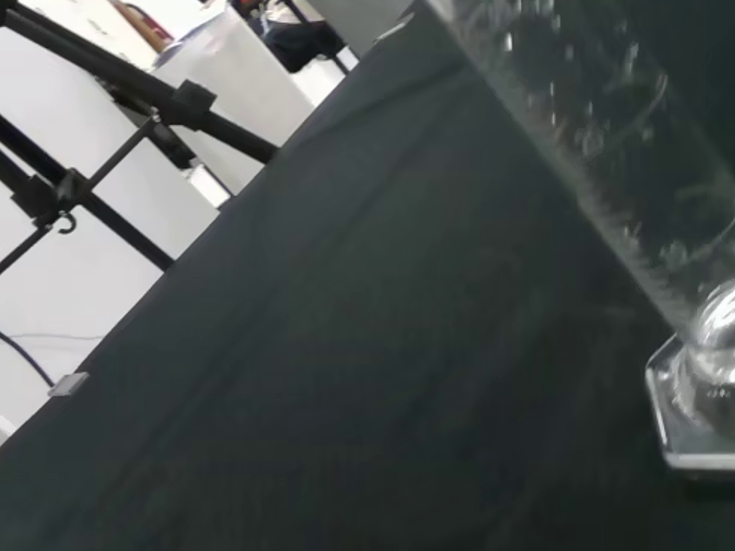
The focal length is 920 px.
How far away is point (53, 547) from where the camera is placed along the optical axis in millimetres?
428

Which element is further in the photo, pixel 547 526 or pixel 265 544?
pixel 265 544

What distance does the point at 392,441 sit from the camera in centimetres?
29.4

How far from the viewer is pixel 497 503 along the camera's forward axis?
0.775 feet

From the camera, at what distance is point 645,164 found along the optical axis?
0.181 meters

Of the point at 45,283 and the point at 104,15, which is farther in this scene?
the point at 104,15

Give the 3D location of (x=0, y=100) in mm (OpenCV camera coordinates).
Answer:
(-906, -436, 2304)

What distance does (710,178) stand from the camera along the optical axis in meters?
0.186

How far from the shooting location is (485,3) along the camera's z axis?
169 millimetres

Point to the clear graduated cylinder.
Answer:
[625, 184]

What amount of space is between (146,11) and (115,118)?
14.061 ft

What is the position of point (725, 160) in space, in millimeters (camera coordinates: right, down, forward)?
(111, -36, 283)

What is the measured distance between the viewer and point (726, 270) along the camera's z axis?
19.2 centimetres

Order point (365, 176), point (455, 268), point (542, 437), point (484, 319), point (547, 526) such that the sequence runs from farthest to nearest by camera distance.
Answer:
point (365, 176) → point (455, 268) → point (484, 319) → point (542, 437) → point (547, 526)

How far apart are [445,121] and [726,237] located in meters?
0.333

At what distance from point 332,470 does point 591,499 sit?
0.367ft

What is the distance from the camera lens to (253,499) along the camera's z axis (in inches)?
12.95

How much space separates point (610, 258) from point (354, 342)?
12.2cm
